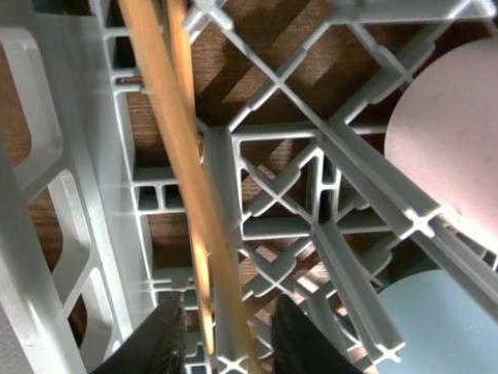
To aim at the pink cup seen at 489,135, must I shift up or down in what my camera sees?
Up

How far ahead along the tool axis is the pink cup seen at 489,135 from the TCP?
2.8 cm

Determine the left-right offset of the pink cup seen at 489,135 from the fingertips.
Right 8.0 cm

